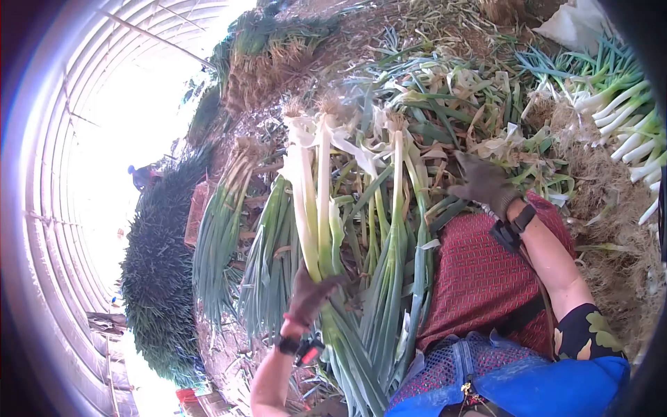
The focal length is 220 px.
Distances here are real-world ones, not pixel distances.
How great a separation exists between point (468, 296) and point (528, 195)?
0.29 meters

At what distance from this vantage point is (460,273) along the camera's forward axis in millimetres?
398

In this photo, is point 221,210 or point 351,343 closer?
point 351,343

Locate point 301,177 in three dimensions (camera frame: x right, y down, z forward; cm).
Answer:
(-10.0, -7.8, 44.0)

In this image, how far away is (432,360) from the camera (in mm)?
253

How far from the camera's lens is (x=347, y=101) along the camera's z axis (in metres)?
1.04

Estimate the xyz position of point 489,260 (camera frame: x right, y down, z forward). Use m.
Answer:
(0.287, 0.095, 0.363)

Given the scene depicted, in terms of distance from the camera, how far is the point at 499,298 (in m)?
0.32

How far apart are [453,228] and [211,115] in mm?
3549

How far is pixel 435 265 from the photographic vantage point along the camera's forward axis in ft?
1.55

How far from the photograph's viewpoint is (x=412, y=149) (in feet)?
2.12

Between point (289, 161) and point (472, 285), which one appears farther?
point (289, 161)

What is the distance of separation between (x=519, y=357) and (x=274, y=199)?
0.78m

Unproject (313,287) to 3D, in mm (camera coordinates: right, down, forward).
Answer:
(-65, 132, 370)

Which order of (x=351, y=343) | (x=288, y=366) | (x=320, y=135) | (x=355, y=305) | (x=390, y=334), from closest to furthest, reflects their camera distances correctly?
1. (x=288, y=366)
2. (x=351, y=343)
3. (x=320, y=135)
4. (x=390, y=334)
5. (x=355, y=305)

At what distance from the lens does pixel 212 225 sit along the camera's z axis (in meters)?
0.96

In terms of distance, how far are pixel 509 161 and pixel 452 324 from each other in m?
0.56

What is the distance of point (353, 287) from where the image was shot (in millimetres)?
632

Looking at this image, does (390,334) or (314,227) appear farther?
(390,334)

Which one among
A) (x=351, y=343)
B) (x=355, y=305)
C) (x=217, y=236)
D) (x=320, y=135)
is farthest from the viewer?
(x=217, y=236)

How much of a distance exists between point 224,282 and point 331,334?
864mm

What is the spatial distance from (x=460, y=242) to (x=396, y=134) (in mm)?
393

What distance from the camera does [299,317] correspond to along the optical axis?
1.111 ft
